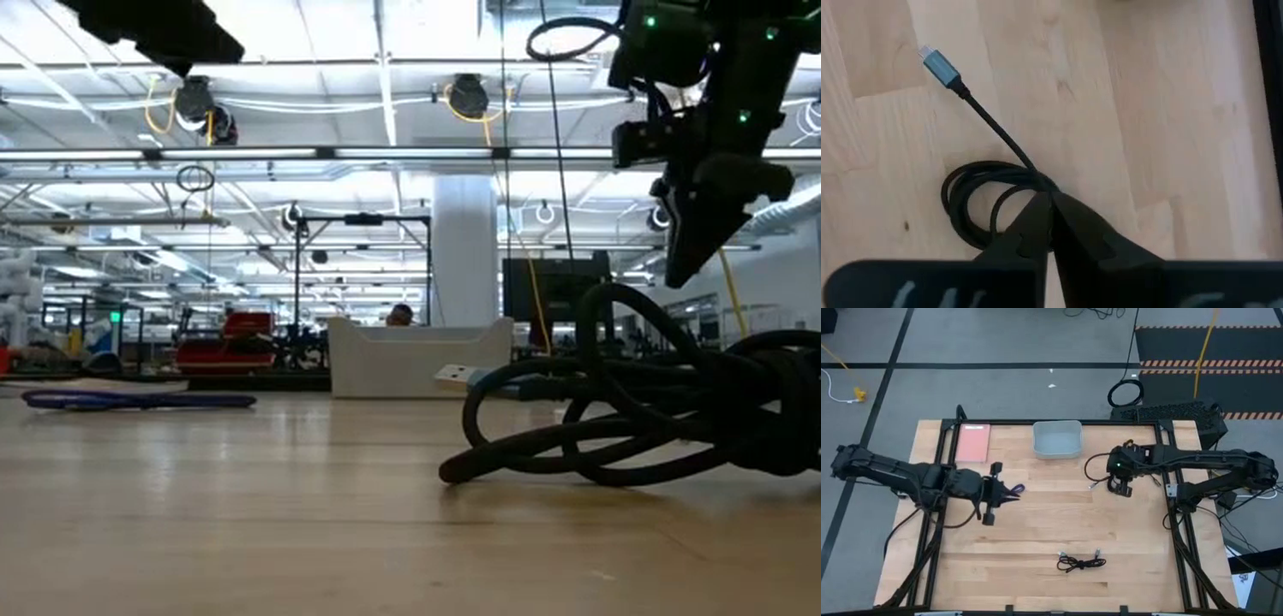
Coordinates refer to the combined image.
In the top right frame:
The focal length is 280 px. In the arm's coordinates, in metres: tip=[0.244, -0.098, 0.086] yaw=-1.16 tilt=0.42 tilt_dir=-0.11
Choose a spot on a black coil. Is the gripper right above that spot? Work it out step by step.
Black coil: at (1032, 175)
Where the gripper would land: (1007, 182)
Error right in the image ≈ 0.018 m
Error up in the image ≈ 0.005 m
Image right, in the arm's axes = (cos(yaw), sin(yaw)) = (cos(-1.16), sin(-1.16)) = (0.399, -0.917)
Image up, in the arm's axes = (-sin(yaw), cos(yaw)) = (0.917, 0.399)
Move = error right × image right + error up × image up = 0.018 × (0.399, -0.917) + 0.005 × (0.917, 0.399) = (0.012, -0.015) m
Target = tip + move = (0.244, -0.098) + (0.012, -0.015) = (0.256, -0.113) m
Distance to move = √(0.012² + (-0.015)²) = 0.019 m
Lined up (within 0.02 m)? 0.019 < 0.02, so yes
